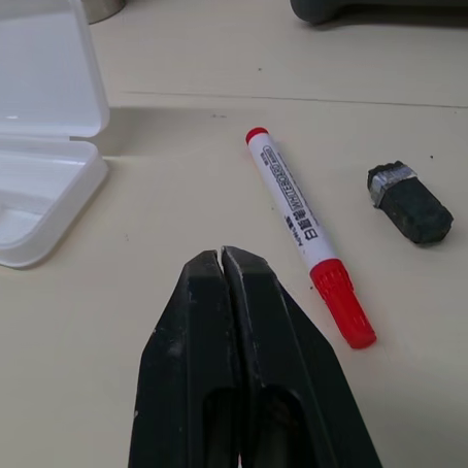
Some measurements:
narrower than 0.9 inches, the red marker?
Yes.
